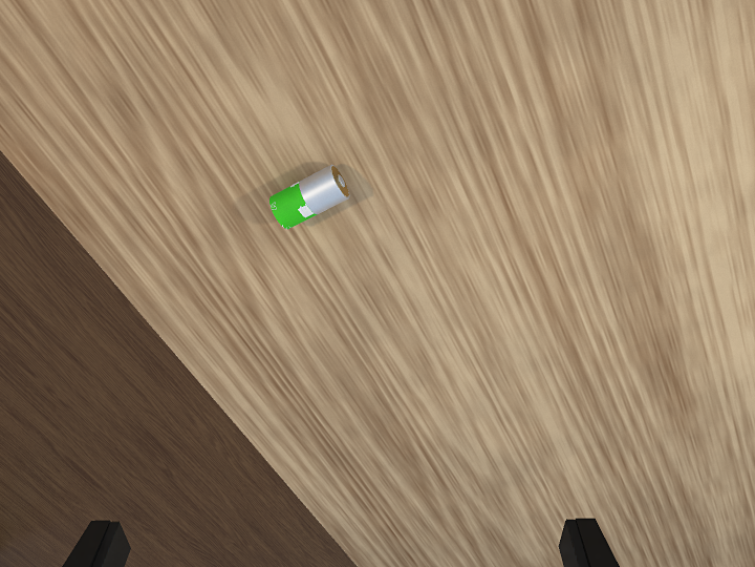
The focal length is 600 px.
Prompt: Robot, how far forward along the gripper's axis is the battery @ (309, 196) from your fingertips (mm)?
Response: Approximately 289 mm.

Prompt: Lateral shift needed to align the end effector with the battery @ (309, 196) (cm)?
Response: 3.9 cm left.

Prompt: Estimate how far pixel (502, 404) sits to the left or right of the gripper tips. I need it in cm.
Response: 11.9 cm right.

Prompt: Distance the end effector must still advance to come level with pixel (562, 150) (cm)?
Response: Approximately 31.6 cm.

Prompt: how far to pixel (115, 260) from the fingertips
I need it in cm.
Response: Approximately 38.9 cm.

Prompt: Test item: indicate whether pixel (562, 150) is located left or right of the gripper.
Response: Right.

